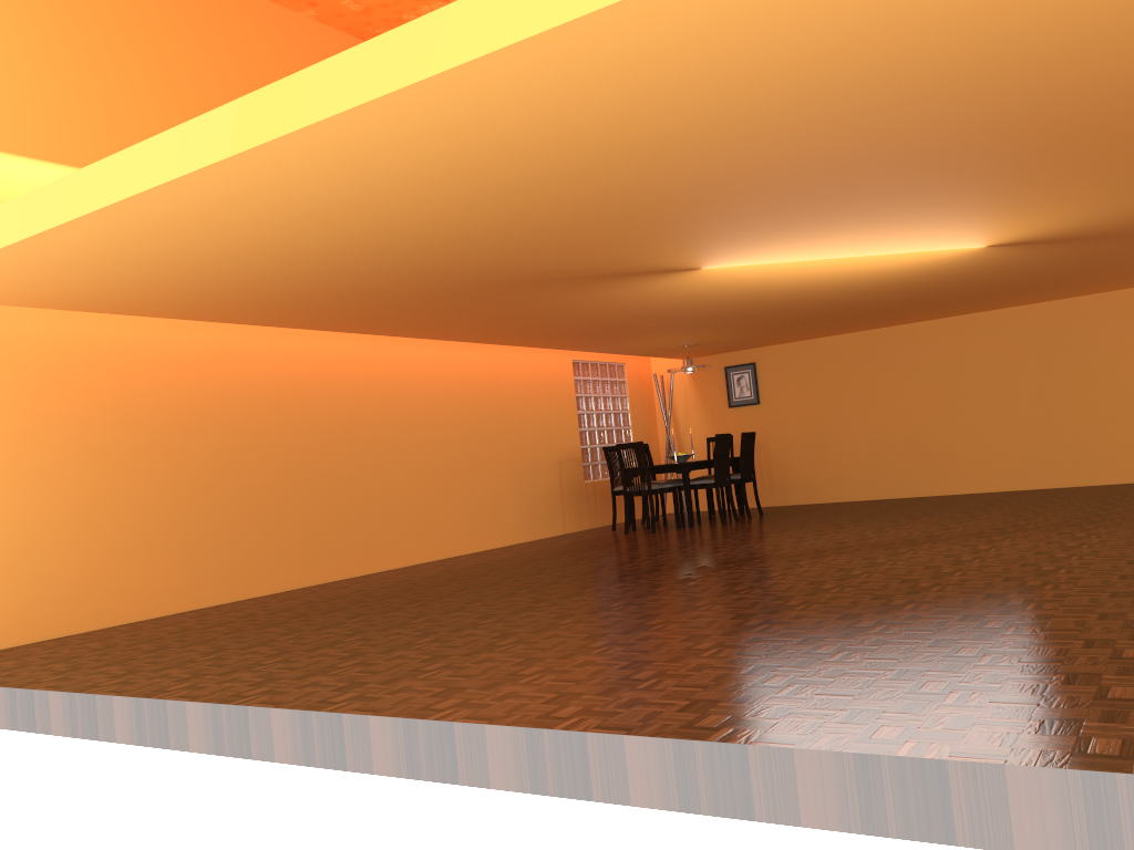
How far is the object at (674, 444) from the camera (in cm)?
903.8
